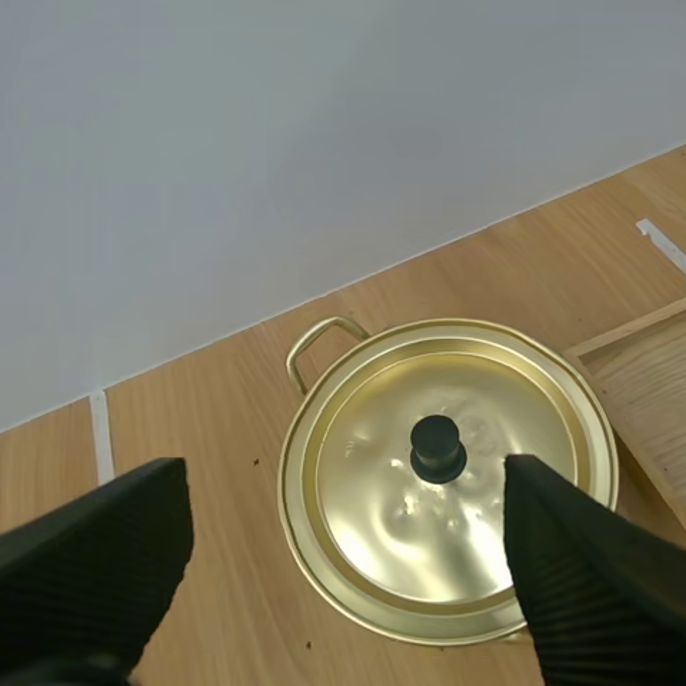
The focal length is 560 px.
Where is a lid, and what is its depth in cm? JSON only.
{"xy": [410, 530], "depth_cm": 26.8}
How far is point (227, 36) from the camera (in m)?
0.284
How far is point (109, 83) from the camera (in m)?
0.279
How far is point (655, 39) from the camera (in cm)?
39.0
